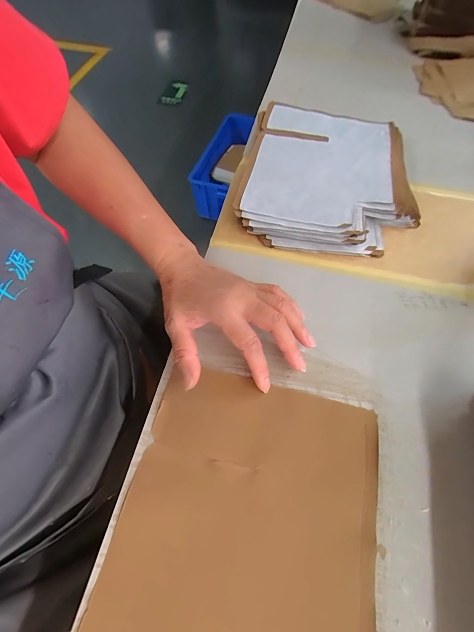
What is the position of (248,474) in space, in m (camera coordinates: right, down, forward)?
(0.009, 0.131, 0.256)

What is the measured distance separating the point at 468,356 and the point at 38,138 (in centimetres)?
44.6

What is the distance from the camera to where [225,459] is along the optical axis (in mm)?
261

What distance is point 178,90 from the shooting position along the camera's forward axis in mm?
1739

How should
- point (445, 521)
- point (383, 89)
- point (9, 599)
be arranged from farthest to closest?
point (383, 89), point (9, 599), point (445, 521)

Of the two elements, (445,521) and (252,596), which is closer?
(252,596)

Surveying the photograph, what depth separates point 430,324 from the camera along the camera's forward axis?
0.327m

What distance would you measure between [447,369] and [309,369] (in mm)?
137

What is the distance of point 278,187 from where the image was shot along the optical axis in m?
0.381

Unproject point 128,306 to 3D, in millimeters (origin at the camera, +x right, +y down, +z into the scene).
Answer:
(-153, -14, 435)

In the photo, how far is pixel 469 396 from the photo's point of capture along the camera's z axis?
0.292 m

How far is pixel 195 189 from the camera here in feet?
4.190

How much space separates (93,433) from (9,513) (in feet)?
0.291

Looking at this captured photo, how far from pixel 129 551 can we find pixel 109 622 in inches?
1.55

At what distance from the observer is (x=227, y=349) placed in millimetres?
313

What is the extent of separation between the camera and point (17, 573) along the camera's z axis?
29.5 cm

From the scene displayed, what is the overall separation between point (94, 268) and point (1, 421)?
0.746 ft

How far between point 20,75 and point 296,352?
30.4cm

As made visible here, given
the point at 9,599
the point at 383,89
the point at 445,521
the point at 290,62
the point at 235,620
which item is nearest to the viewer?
the point at 235,620

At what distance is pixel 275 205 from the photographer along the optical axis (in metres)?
0.370

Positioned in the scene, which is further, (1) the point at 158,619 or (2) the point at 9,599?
(2) the point at 9,599

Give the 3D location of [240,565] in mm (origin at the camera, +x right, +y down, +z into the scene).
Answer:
(2, 184, 230)

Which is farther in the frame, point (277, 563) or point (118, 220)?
point (118, 220)
